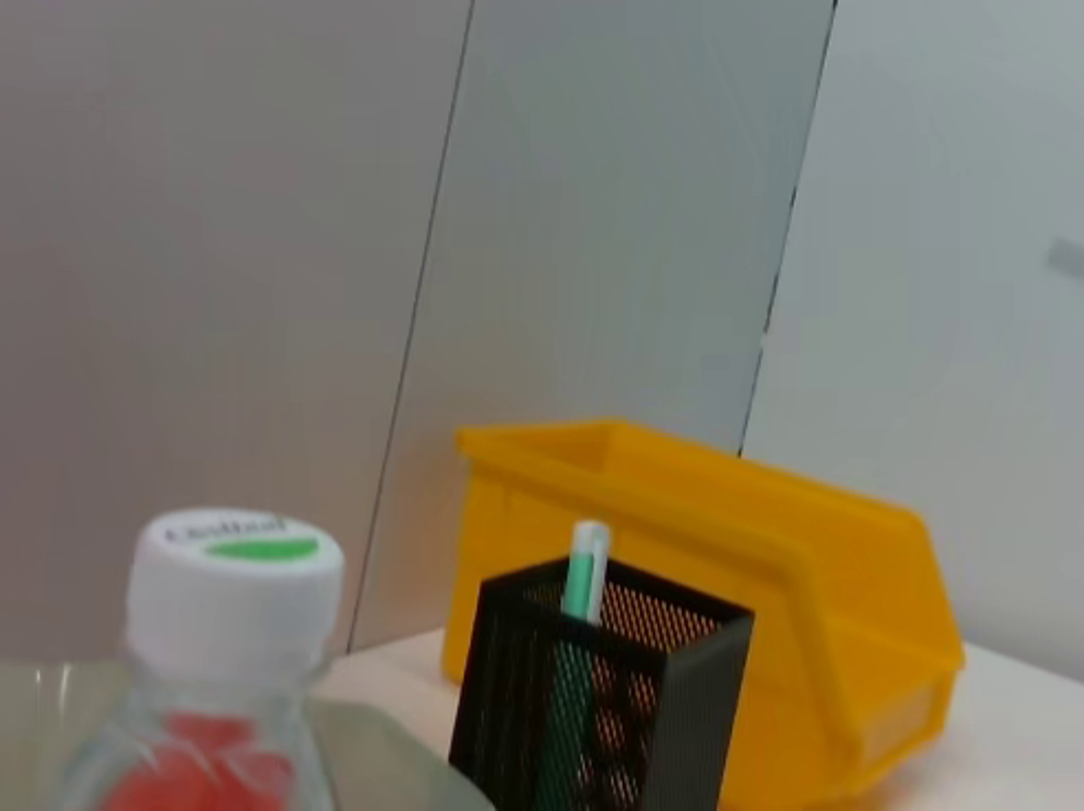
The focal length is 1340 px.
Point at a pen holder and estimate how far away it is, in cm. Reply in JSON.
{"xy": [592, 702], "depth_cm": 42.4}
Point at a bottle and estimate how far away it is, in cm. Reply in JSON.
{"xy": [218, 680], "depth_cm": 20.2}
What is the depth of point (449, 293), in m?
0.663
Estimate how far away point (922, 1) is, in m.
0.962
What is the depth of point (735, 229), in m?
0.918
